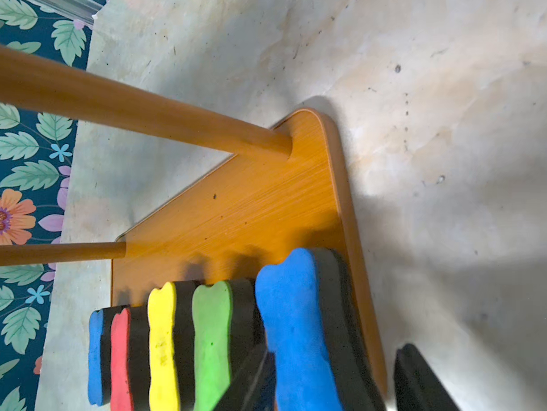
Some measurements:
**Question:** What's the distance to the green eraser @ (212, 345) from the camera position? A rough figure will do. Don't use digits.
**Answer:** Six inches.

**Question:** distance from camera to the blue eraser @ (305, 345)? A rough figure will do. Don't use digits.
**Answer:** Four inches.

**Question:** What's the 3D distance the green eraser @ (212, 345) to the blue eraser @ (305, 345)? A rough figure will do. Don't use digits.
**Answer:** Three inches.

